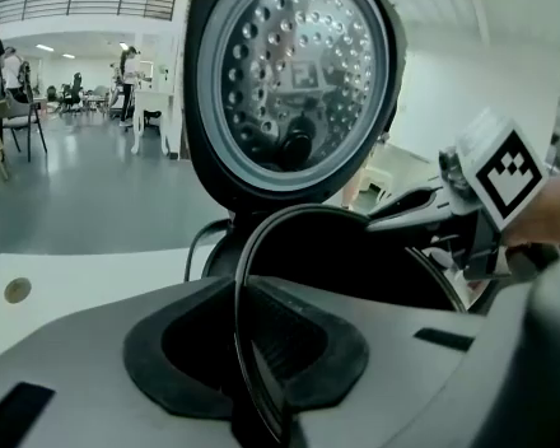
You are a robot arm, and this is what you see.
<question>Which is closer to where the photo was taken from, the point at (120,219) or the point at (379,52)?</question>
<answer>The point at (379,52).</answer>
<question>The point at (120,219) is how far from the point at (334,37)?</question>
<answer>1.609 m.</answer>
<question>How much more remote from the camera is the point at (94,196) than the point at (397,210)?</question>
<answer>0.906 m.</answer>
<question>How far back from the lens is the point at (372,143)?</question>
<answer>0.247 m.</answer>
